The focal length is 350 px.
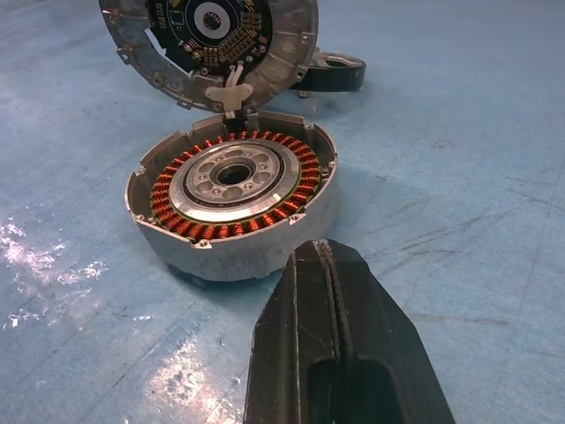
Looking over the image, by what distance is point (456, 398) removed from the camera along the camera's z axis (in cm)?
11.4

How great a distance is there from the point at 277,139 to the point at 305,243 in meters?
0.101

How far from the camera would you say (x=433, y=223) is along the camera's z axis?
0.165 metres

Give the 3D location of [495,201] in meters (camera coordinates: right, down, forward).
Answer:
(0.107, -0.005, 0.170)

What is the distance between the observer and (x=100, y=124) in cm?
28.1

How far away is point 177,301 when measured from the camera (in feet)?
0.503

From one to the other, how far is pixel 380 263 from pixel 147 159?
12.3cm

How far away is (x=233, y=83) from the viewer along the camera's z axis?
0.180 m

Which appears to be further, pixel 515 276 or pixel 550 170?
pixel 550 170

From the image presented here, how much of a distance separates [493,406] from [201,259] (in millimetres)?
110

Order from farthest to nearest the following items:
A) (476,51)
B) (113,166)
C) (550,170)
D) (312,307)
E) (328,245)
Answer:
1. (476,51)
2. (113,166)
3. (550,170)
4. (328,245)
5. (312,307)

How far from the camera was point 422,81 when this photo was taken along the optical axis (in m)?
0.264

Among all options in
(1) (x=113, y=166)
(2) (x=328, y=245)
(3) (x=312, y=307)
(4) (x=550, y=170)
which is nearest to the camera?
(3) (x=312, y=307)

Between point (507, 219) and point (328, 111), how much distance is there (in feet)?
0.445

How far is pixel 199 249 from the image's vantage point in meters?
0.131

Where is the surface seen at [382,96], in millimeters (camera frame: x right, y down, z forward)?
(77, -85, 256)

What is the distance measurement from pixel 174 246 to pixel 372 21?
34.2cm

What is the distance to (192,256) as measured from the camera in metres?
0.137

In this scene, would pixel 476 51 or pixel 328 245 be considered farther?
pixel 476 51

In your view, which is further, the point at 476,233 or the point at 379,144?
the point at 379,144

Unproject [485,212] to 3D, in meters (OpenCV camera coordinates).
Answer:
(0.100, 0.000, 0.166)

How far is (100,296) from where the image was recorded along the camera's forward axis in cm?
16.0
